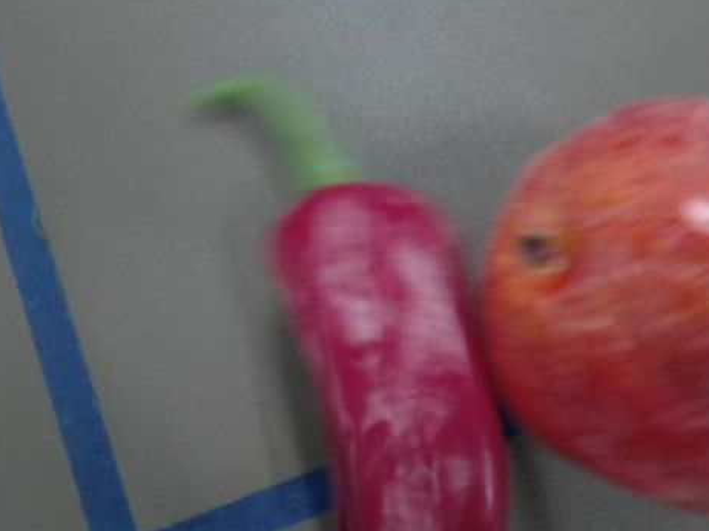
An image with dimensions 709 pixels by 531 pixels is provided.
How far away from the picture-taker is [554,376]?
12.1 cm

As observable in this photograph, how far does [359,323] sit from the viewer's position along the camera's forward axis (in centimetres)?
14.2

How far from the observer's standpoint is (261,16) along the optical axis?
0.195 metres

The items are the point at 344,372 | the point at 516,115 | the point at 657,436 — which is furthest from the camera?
the point at 516,115

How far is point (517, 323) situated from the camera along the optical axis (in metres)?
0.126

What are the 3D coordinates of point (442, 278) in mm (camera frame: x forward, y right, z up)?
(148, 18, -3)

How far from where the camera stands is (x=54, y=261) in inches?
6.99

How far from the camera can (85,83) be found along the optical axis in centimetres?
18.9

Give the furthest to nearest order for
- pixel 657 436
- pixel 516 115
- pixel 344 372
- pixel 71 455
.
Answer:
pixel 516 115
pixel 71 455
pixel 344 372
pixel 657 436

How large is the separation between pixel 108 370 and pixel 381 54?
0.108 m

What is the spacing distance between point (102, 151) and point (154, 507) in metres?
0.090

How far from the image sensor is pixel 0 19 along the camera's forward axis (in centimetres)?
19.3

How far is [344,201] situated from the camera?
0.154m

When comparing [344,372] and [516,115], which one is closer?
[344,372]

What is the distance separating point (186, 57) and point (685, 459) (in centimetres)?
15.3

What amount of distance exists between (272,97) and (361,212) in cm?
5.5

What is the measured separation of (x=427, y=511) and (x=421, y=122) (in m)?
0.103

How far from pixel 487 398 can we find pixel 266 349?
0.193ft

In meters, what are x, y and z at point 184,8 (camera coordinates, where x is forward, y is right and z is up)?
(0.195, -0.046, 0.070)

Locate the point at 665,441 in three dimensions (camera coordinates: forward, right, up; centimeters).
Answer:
(11.2, 4.9, -2.8)

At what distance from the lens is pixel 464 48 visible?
7.65 inches

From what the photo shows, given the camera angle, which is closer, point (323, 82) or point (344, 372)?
point (344, 372)
